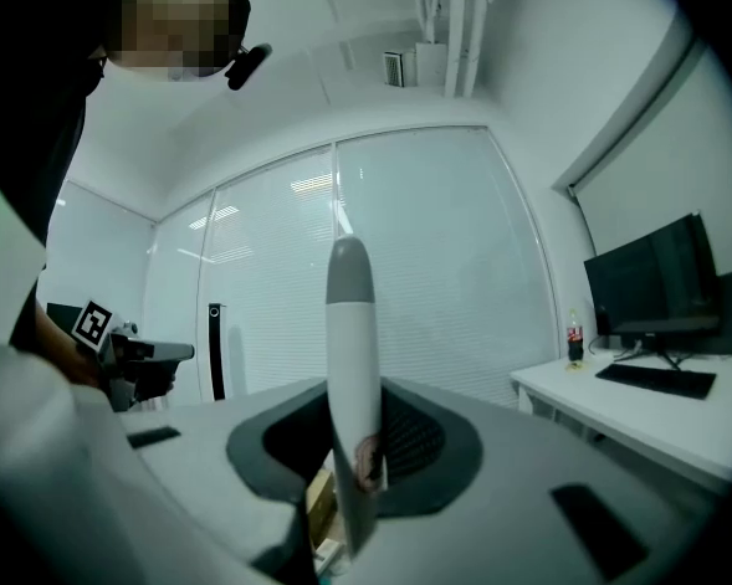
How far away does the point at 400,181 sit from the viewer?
0.99 meters

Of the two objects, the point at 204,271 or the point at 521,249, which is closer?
the point at 521,249

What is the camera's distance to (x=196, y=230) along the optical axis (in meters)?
1.24

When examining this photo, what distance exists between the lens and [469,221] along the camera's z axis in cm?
89.6

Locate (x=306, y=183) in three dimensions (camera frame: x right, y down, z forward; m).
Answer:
(-0.395, -0.724, 1.105)

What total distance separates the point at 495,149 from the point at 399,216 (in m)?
0.87

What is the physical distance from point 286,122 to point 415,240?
63.70 inches

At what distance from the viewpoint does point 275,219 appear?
3.615ft

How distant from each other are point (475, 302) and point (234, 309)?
4.591 ft

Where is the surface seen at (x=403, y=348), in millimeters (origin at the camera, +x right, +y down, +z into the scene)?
(178, 268, 870)

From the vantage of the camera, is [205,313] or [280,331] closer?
[280,331]

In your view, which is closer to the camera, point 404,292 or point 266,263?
point 404,292

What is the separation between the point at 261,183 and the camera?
1.18 metres

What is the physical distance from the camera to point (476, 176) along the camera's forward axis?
919mm

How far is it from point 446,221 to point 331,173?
0.79 metres

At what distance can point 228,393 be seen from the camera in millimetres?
996

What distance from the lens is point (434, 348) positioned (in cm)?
84.5

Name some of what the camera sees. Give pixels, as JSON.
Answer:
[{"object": "white broom handle", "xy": [351, 344]}]
